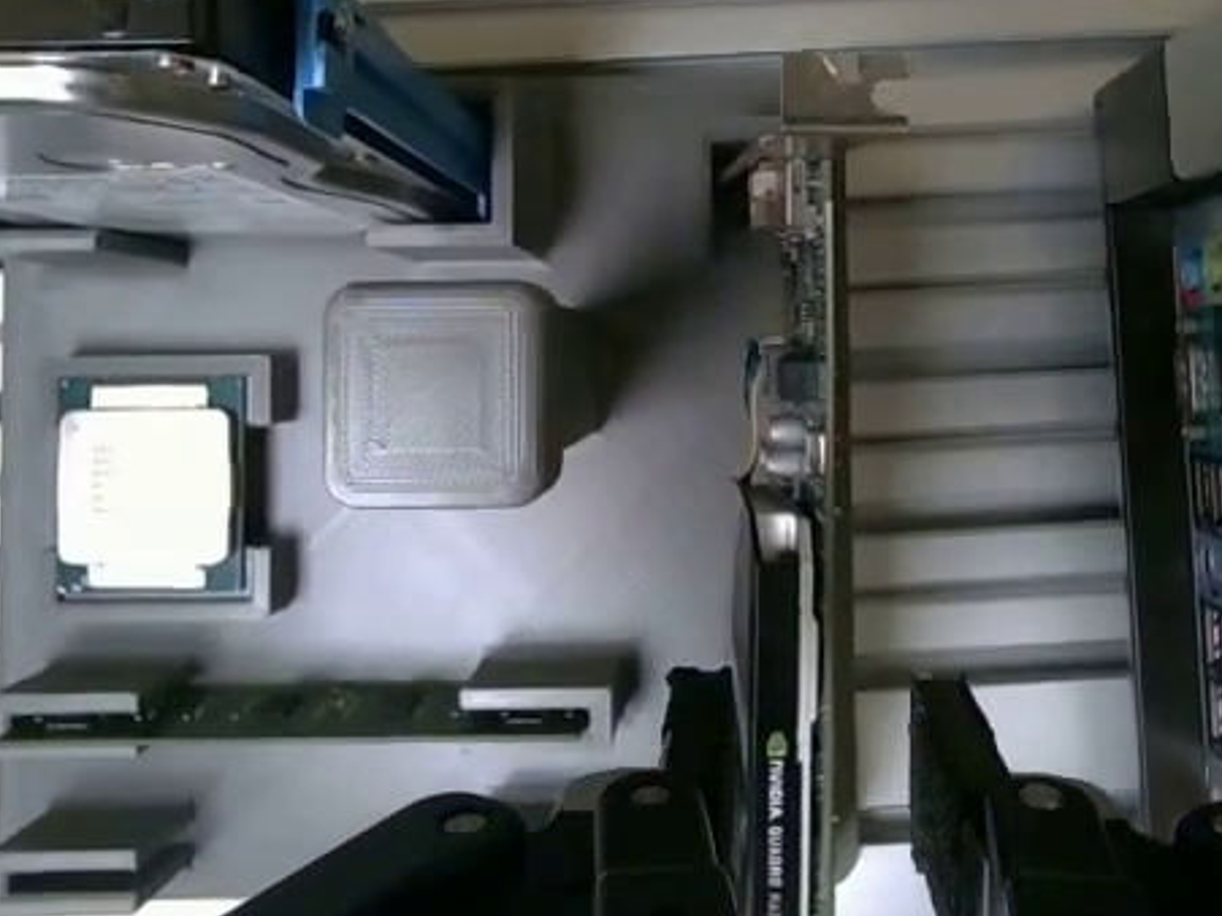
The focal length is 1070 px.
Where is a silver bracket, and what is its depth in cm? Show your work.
Position in the image: (841, 88)
Endpoints: (845, 52), (845, 136)
Size in pixels = 136 - 52 = 84 px
True size ≈ 1.2 cm
Distance = focal length · true size / size in pixels = 1070 · 1.2 / 84 = 15.3 cm
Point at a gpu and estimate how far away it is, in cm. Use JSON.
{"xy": [800, 426], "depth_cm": 20.3}
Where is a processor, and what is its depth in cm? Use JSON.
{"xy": [142, 486], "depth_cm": 25.6}
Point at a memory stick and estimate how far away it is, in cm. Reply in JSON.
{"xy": [304, 716], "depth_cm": 25.0}
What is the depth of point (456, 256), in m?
0.26
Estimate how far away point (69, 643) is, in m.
0.27
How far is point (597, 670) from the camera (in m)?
0.26
